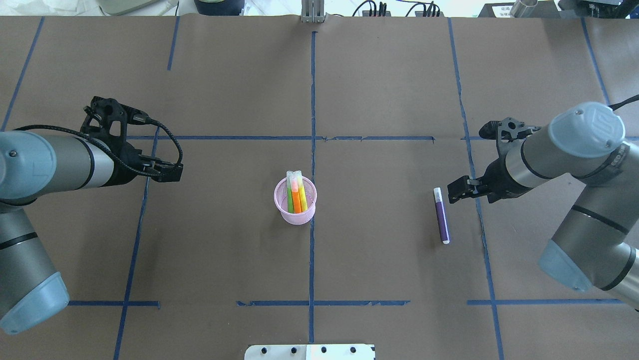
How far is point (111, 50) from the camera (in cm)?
98.8
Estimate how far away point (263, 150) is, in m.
0.889
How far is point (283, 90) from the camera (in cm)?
94.5
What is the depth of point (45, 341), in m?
0.724
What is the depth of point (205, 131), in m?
0.900
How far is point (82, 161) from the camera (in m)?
0.460
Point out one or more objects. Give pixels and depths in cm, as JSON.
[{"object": "orange black connector strip", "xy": [376, 12], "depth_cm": 112.5}, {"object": "small metal cup", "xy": [521, 8], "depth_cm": 107.4}, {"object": "aluminium frame post", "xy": [311, 11], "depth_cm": 99.4}]
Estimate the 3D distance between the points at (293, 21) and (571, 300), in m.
0.997
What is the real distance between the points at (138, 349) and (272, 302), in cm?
28.5
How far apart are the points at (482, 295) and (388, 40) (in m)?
0.720
